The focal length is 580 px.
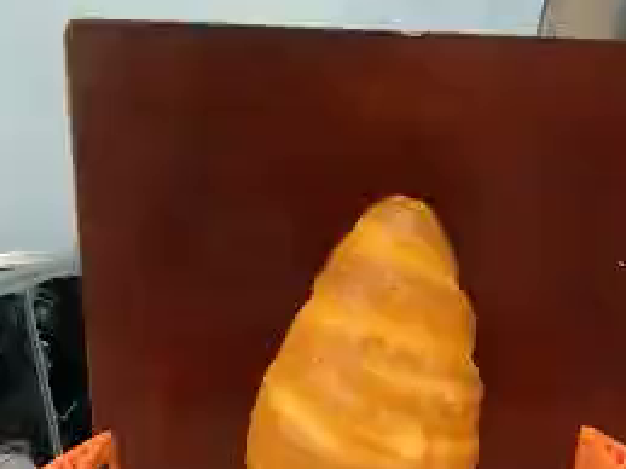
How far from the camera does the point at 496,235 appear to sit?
18.2 centimetres

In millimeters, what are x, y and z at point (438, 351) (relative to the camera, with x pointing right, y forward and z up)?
(34, 151, -32)

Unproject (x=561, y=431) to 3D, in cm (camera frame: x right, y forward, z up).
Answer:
(8.6, 18.6, -6.7)

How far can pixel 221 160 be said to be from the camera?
0.185 meters

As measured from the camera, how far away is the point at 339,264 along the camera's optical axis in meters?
0.162

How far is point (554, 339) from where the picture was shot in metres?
0.184

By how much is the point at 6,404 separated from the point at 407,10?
751 millimetres

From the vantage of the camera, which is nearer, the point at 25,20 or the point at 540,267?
the point at 540,267

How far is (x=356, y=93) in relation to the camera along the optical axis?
181mm

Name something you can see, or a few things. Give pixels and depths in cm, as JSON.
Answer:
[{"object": "golden croissant", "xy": [366, 419], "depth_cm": 14.6}]

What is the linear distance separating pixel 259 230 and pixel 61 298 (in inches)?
31.96

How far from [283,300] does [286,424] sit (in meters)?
0.047

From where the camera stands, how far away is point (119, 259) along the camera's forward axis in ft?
0.621

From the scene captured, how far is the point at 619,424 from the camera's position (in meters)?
0.185

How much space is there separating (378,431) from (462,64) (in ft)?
0.361

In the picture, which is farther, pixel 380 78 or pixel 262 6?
pixel 262 6

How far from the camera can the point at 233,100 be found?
0.600 feet
